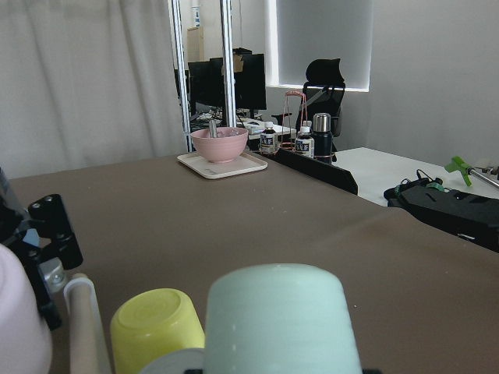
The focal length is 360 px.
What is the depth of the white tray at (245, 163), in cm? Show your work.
Actual size ≈ 26.6 cm
Opposite edges: (186, 165), (266, 166)
Size in pixels = sqrt((266 - 186)^2 + (166 - 165)^2) = 80 px
Distance = focal length * actual size / size in pixels = 360 * 26.6 / 80 = 119.7 cm
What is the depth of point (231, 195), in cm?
92.7
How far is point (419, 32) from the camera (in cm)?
267.2
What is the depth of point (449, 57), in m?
2.508
